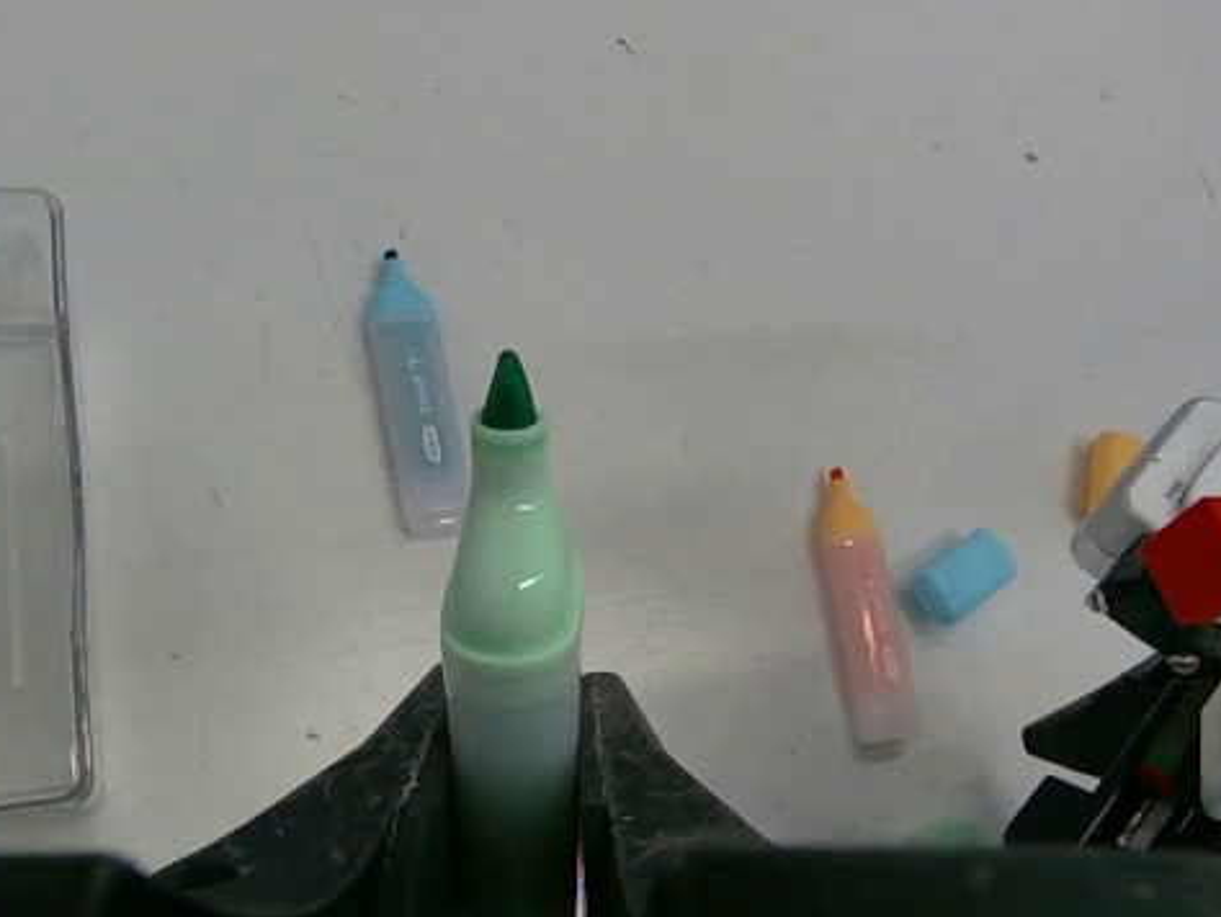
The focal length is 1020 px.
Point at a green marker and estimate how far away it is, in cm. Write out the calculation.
Position in the image: (511, 627)
Edges: (447, 718), (578, 721)
Size in the image = √((578 − 447)² + (721 − 718)²) = 131 px
Physical size ≈ 1.4 cm
Depth = focal length × physical size / size in the image = 1020 × 1.4 / 131 = 10.9 cm
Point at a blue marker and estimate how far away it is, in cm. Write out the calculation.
Position in the image: (413, 395)
Edges: (387, 251), (443, 536)
Size in the image = √((443 − 387)² + (536 − 251)²) = 290 px
Physical size ≈ 10.4 cm
Depth = focal length × physical size / size in the image = 1020 × 10.4 / 290 = 36.6 cm
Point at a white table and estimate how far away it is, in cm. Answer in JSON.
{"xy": [843, 158], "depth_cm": 44.0}
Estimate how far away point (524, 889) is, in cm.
11.9
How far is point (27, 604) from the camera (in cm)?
29.4
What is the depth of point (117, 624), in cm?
30.0
